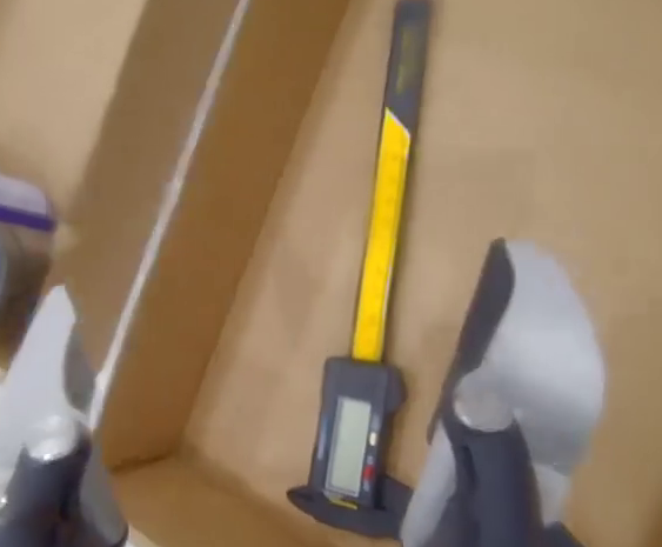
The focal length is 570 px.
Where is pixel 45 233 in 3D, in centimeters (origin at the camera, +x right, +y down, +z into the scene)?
(-14.7, -2.0, 27.6)

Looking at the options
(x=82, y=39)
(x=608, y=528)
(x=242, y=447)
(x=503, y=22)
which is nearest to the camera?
(x=608, y=528)

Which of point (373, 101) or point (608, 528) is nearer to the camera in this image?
point (608, 528)

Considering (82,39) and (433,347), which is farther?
(82,39)

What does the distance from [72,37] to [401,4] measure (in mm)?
204

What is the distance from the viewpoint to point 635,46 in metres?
0.23

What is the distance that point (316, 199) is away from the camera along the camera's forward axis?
0.876 ft

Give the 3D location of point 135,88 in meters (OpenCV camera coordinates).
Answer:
(-0.089, -0.083, 0.248)

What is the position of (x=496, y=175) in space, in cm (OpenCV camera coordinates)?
(6.7, -4.0, 24.1)

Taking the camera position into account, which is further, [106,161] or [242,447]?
[242,447]

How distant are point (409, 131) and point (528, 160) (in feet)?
0.16

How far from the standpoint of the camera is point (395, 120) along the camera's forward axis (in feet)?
0.81

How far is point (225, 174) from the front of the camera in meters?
0.24

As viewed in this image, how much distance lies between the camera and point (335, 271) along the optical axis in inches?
10.29

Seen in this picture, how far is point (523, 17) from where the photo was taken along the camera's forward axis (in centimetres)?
24.2

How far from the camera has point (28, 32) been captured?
34.4cm

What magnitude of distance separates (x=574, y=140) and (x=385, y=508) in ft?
0.55

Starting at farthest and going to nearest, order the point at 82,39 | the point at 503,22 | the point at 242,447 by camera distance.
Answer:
the point at 82,39 → the point at 242,447 → the point at 503,22

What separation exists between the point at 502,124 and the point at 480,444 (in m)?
0.19

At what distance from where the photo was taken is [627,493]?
21.5 centimetres

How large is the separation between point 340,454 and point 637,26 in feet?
0.68

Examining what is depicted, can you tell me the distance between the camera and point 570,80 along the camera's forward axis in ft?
0.77
